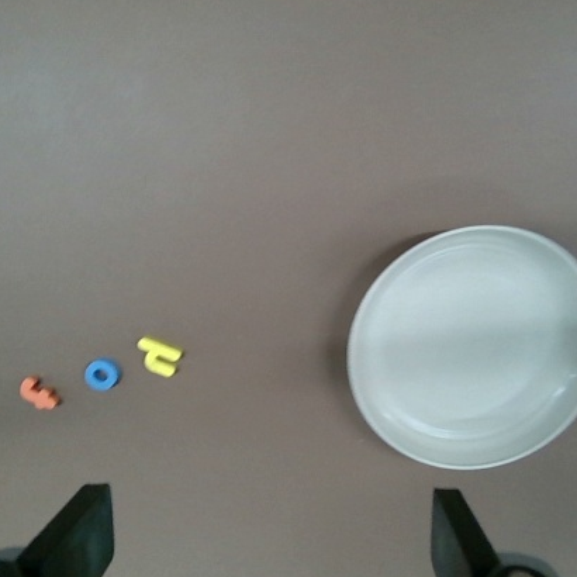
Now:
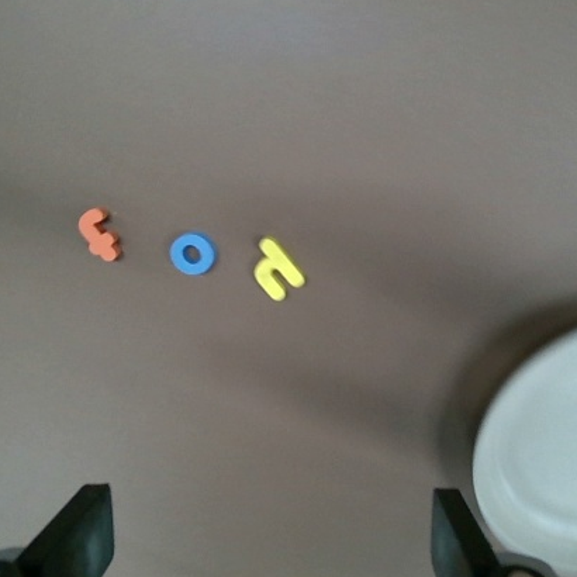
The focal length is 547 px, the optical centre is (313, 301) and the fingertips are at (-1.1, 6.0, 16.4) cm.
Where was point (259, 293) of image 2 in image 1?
[157, 377]
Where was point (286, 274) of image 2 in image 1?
[167, 355]
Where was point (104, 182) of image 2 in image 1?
[24, 358]
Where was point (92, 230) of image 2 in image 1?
[31, 393]
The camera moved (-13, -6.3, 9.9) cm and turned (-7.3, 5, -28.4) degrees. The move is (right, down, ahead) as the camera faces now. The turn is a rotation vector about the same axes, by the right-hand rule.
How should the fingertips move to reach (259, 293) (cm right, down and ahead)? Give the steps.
Match in image 1: (157, 377)
Lens distortion: small
Without the rotation = (157, 377) rotated by (7.3, -5, 28.4) degrees = (105, 213)
Parallax in x = 105 - 259 = -154 px
Pixels from centre = 105 - 313 = -208 px
Depth = (focal length * move right - pixels from centre * move ahead) / parallax = (547 * (-13) - (-208) * 9.9) / (-154) = (-7111 - (-2059.2)) / (-154) = -5051.8 / (-154) = 32.8 cm
Right of the camera = (x - centre x) * depth / focal length = (259 - 313) * 32.8 / 547 = -3.2 cm
Down from the camera = (y - centre y) * depth / focal length = (293 - 301) * 32.8 / 547 = -0.5 cm
Offset = (right, down, depth) - fingertips = (-3.2, -0.5, 32.8) - (-1.1, 6.0, 16.4) = (-2.1, -6.5, 16.4) cm
If I closed now, would that point be between the fingertips? no
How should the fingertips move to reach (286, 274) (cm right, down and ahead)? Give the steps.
Match in image 1: (167, 355)
Lens distortion: small
Without the rotation = (167, 355) rotated by (7.3, -5, 28.4) degrees = (124, 198)
Parallax in x = 124 - 286 = -162 px
Pixels from centre = 124 - 313 = -189 px
Depth = (focal length * move right - pixels from centre * move ahead) / parallax = (547 * (-13) - (-189) * 9.9) / (-162) = (-7111 - (-1871.1)) / (-162) = -5239.9 / (-162) = 32.3 cm
Right of the camera = (x - centre x) * depth / focal length = (286 - 313) * 32.3 / 547 = -1.6 cm
Down from the camera = (y - centre y) * depth / focal length = (274 - 301) * 32.3 / 547 = -1.6 cm
Offset = (right, down, depth) - fingertips = (-1.6, -1.6, 32.3) - (-1.1, 6.0, 16.4) = (-0.5, -7.6, 15.9) cm
If I closed now, would that point be between the fingertips? no
